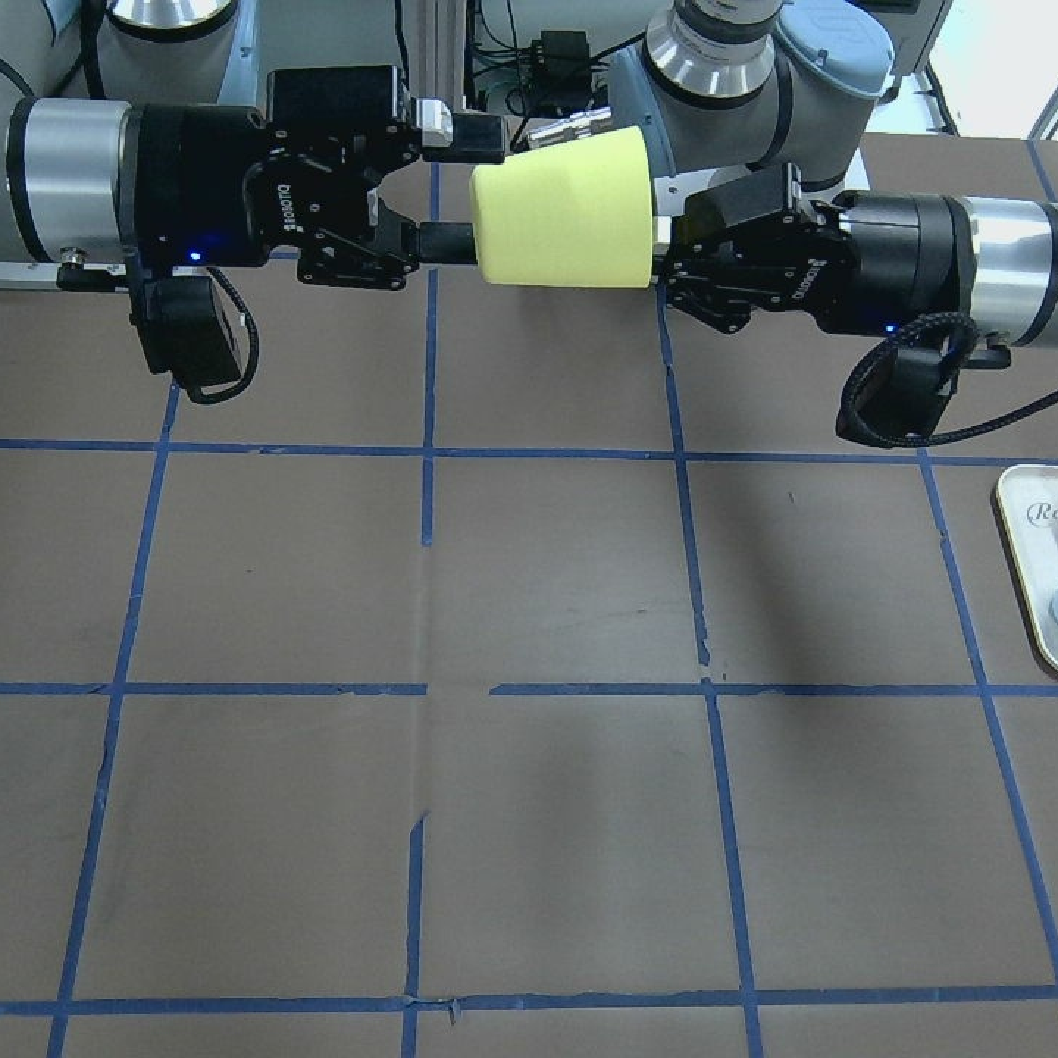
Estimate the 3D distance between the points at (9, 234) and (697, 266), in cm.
33.8
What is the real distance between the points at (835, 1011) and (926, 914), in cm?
10.6
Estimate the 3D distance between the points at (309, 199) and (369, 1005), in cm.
55.2
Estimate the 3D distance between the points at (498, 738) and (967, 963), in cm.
38.9
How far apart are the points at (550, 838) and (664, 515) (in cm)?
31.5
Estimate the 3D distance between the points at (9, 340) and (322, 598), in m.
0.433
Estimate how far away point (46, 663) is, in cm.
84.7
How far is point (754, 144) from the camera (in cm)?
95.6
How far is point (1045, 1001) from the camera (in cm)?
75.2
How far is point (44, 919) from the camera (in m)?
0.750
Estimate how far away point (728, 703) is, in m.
0.858
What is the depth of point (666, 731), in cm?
84.2
